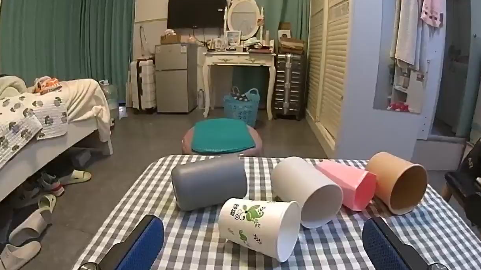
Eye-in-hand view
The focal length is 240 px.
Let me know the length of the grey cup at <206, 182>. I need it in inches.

4.1 in.

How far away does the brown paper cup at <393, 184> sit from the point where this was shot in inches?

12.3 in.

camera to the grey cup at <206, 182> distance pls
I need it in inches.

12.8 in.

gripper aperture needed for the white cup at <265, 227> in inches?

2.2 in.

